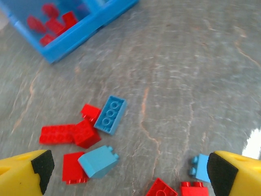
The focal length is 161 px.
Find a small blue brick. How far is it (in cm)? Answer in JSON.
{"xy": [200, 167], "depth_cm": 20.8}
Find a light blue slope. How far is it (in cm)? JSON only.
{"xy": [98, 161], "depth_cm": 22.6}
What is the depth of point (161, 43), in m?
0.356
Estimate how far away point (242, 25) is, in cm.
33.8
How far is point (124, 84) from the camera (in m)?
0.324
